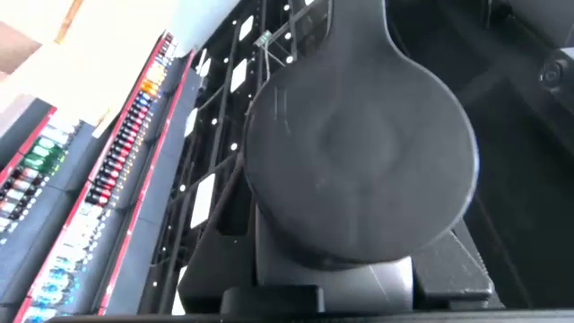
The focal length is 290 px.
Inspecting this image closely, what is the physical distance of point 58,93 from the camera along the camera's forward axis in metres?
0.800

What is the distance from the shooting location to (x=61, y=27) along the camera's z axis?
664 mm

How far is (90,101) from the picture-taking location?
823 millimetres

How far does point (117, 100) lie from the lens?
2.792ft

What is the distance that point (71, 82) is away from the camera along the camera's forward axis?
78.0 centimetres

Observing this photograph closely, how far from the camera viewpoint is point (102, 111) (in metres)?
0.849
